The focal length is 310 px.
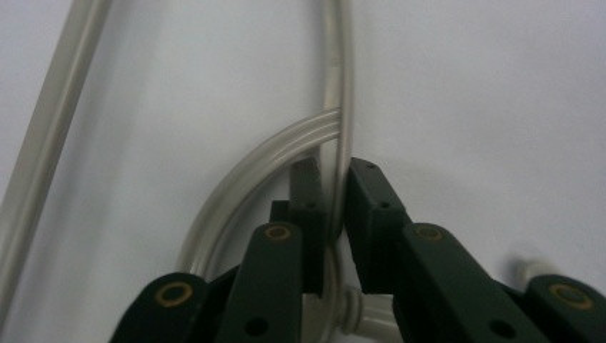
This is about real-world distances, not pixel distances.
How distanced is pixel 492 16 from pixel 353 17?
51mm

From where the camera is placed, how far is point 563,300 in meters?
0.053

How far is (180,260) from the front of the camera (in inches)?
3.78

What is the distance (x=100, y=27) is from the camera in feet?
0.390

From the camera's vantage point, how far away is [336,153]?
0.090 metres

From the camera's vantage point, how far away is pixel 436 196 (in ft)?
0.357

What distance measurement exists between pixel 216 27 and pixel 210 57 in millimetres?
12

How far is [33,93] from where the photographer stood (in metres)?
0.118

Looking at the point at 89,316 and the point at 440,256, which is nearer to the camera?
the point at 440,256

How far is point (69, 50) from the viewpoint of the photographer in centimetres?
11.8

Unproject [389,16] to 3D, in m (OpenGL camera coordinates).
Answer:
(0.032, 0.057, -0.115)

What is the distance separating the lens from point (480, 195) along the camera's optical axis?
10.8 centimetres

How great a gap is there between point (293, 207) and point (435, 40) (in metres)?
0.086

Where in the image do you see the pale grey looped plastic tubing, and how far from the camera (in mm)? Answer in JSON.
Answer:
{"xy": [272, 160], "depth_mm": 90}

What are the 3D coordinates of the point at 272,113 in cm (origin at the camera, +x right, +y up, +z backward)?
(-1.1, 2.1, -11.4)

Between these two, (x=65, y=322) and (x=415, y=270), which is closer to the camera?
(x=415, y=270)

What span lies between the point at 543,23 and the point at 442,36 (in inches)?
1.45
